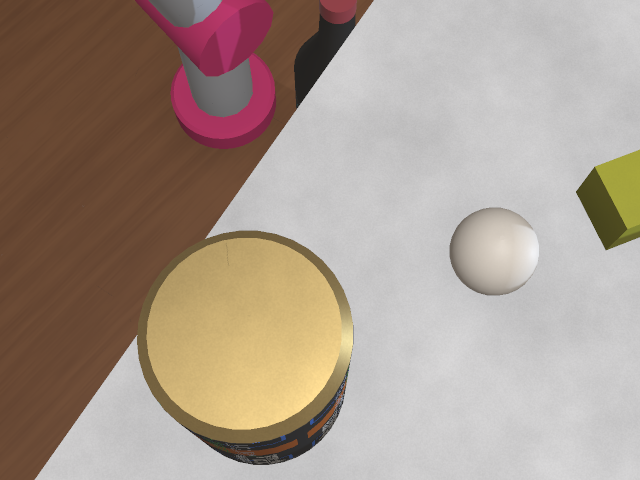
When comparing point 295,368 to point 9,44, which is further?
point 9,44

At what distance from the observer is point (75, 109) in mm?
1014

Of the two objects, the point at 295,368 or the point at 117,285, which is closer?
the point at 295,368

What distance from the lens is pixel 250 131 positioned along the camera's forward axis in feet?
3.19

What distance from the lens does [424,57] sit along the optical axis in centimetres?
46.1

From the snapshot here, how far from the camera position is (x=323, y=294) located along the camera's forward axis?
0.31m

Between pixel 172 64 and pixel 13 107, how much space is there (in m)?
0.18

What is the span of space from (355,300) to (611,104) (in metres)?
0.16

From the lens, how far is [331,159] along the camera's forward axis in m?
0.44

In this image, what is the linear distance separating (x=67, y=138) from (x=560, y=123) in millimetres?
684

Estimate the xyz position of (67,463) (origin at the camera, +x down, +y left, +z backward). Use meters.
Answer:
(0.099, 0.111, -0.400)

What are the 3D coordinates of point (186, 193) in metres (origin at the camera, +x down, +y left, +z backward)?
(-0.050, 0.145, -0.983)

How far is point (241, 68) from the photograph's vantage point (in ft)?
2.96

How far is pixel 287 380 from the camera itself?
0.30m

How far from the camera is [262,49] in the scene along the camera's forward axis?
3.401 ft

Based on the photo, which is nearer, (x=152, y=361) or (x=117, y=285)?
(x=152, y=361)

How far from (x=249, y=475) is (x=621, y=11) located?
299mm

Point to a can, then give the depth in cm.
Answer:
(248, 345), 30.4 cm
